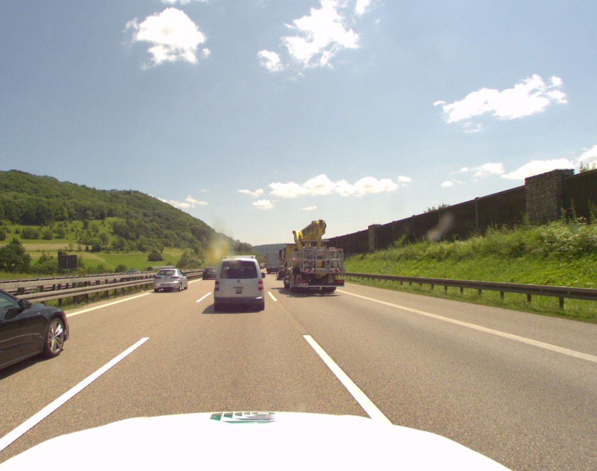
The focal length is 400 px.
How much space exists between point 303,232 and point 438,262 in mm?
9447

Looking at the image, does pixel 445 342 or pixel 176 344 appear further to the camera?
pixel 445 342

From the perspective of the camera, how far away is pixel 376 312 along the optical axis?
1246 centimetres

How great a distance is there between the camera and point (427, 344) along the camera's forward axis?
7604 millimetres

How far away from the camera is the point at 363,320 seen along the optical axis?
35.1ft

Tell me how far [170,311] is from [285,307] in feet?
13.3

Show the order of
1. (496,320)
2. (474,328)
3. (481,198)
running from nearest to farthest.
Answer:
(474,328)
(496,320)
(481,198)

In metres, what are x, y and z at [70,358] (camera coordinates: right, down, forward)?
(-3.94, 2.08, 6.17)

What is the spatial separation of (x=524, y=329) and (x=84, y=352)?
919 cm

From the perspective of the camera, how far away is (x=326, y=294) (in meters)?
19.8

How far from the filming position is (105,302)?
652 inches

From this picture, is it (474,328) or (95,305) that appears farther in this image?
(95,305)

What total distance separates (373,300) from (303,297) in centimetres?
342

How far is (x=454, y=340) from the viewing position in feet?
26.2

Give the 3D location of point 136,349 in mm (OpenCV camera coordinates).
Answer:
(-3031, 2081, 6836)

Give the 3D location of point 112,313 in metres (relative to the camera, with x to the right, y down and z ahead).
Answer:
(-6.19, 2.55, 12.18)

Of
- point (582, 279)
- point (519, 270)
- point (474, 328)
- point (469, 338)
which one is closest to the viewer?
point (469, 338)

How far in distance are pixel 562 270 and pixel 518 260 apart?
3632 mm

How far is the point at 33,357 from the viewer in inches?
219

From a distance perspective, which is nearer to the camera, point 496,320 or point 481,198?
point 496,320

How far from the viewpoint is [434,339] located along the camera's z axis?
26.7ft

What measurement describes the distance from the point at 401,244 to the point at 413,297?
22.4 meters

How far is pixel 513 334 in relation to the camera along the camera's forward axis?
28.7 feet
